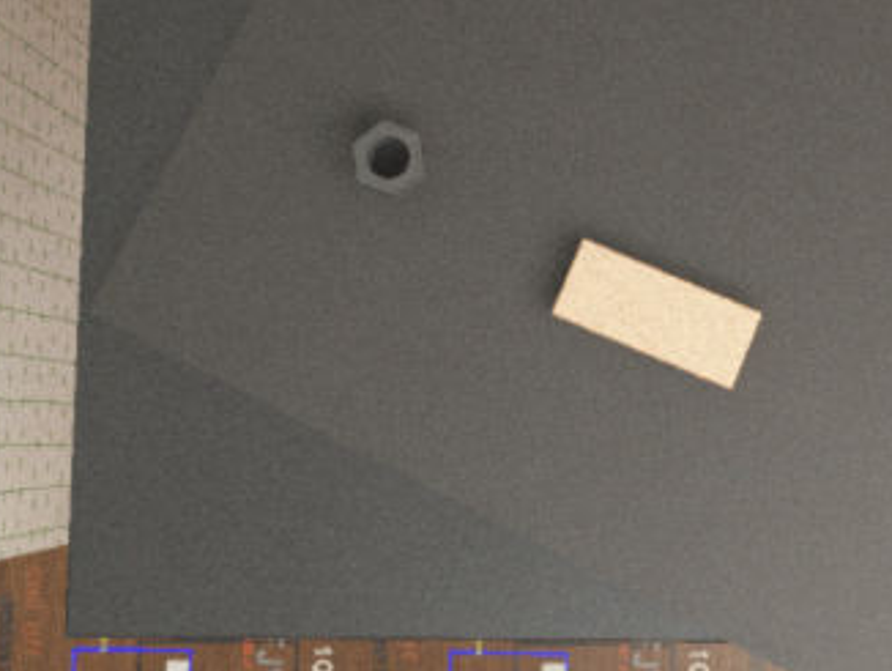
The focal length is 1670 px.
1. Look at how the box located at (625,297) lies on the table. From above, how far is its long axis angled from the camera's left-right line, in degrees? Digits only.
23
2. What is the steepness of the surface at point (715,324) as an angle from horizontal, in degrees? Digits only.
0
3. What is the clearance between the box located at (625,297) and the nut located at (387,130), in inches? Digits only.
3.3
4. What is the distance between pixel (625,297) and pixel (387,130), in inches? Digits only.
5.5
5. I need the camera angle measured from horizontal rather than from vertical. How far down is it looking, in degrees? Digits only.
85
